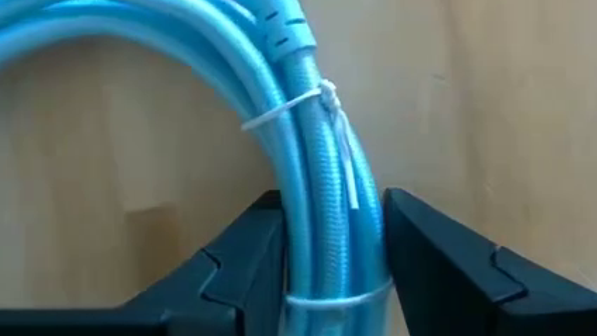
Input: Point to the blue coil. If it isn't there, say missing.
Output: (x=330, y=255)
